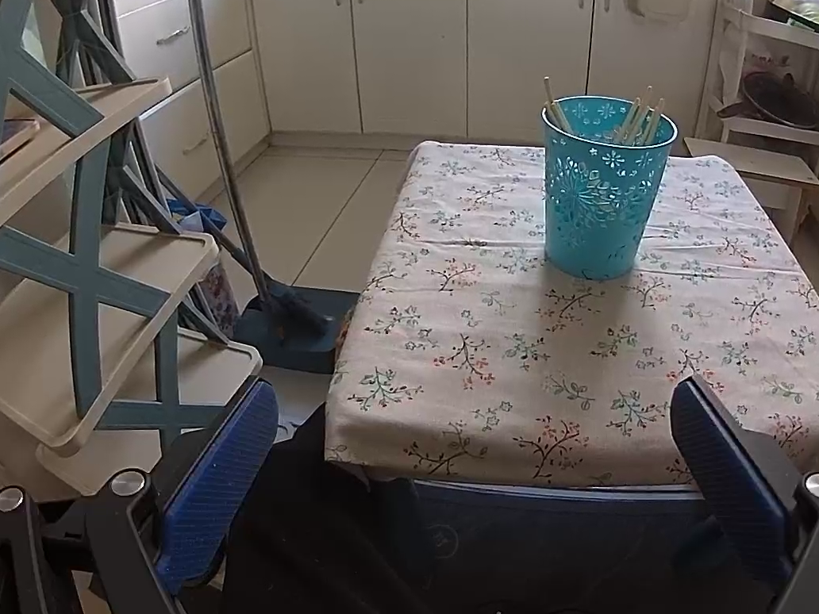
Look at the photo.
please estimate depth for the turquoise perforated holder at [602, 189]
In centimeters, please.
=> Its depth is about 43.6 centimeters.
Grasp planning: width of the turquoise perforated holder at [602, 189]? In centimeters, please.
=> It measures about 11.4 centimeters.
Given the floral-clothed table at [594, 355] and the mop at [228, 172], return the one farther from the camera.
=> The mop is more distant.
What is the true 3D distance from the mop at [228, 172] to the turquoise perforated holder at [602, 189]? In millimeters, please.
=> My estimate is 544 millimeters.
